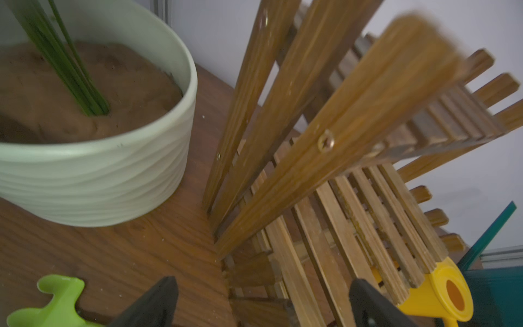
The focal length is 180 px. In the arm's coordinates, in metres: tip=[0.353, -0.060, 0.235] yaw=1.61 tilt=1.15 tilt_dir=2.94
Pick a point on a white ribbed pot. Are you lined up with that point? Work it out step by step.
White ribbed pot: pixel (93, 183)
Spot straight below the gripper: (190, 304)
Gap right in the image ≈ -0.116 m
Gap up in the image ≈ 0.073 m
Image right, in the arm's axes = (cos(yaw), sin(yaw)) = (cos(1.61), sin(1.61)) = (-0.039, 0.999)
Image up, in the arm's axes = (-sin(yaw), cos(yaw)) = (-0.999, -0.039)
Move = gap right * image right + gap up * image up = -0.116 * (-0.039, 0.999) + 0.073 * (-0.999, -0.039) = (-0.068, -0.119) m
Goal = tip + move = (0.353, -0.060) + (-0.068, -0.119) = (0.285, -0.179) m
Distance to move = sqrt((-0.068)^2 + (-0.119)^2) = 0.137 m
Lined up (within 0.02 m)? 0.137 >= 0.02, so no
